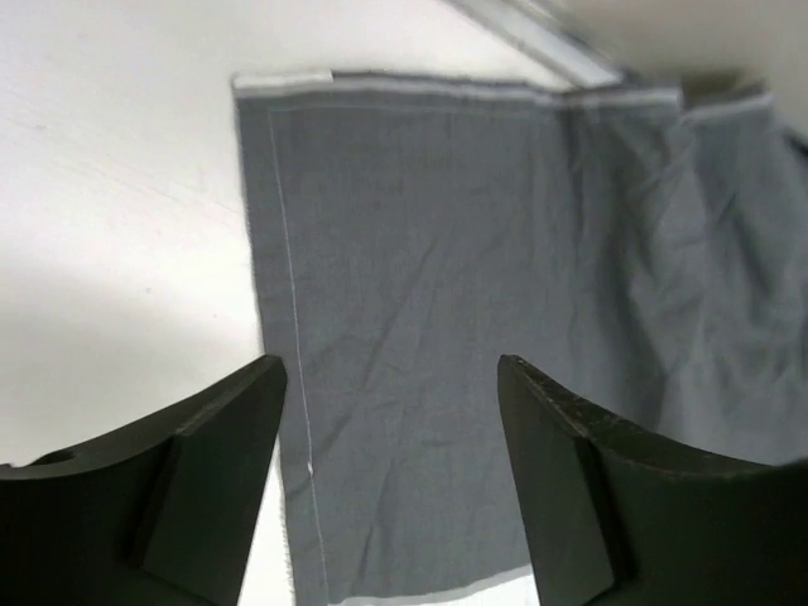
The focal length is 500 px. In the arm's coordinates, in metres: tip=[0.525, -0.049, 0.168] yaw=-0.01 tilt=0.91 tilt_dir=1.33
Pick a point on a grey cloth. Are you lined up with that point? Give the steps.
Grey cloth: pixel (610, 236)
Spot straight below the gripper: (328, 334)
Offset right in the picture ~ 0.194 m
Offset up in the picture ~ 0.063 m
Picture right, in the arm's axes = (cos(yaw), sin(yaw)) = (cos(-0.01), sin(-0.01)) = (1.000, -0.010)
Picture up, in the arm's axes = (-sin(yaw), cos(yaw)) = (0.010, 1.000)
Move = offset right * picture right + offset up * picture up = 0.194 * (1.000, -0.010) + 0.063 * (0.010, 1.000) = (0.195, 0.061) m
Goal = tip + move = (0.525, -0.049) + (0.195, 0.061) = (0.720, 0.012) m
Length of the move = sqrt(0.195**2 + 0.061**2) = 0.204 m
Lined up (within 0.02 m)? 0.204 >= 0.02, so no
